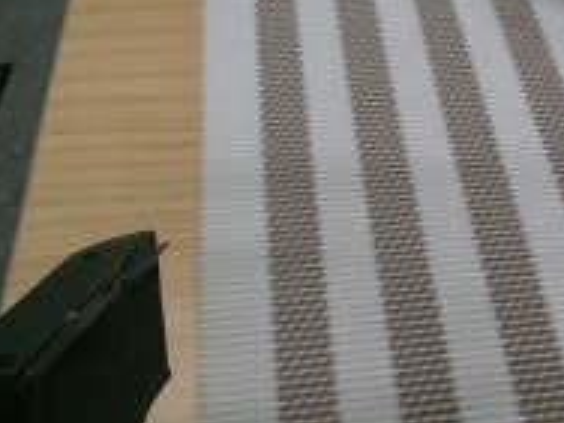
(1) Tell me the distance from the viewpoint to the spot at <220, 322>. (Unit: millimetres)
Solution: 137
(2) Is the spot at <172, 406> at less than 300 millimeters from the camera?
Solution: yes
(3) Camera-to-spot at <388, 313> range? (Unit: millimetres)
Solution: 134
(4) If I'm looking through this camera, how far away is the spot at <499, 292>? (Unit: millimetres)
Solution: 134
(5) How far off is the spot at <409, 394> from whoever took this picture? (Unit: millimetres)
Solution: 124
(6) The spot at <292, 37> is less than 92 millimeters from camera, true?
Solution: no
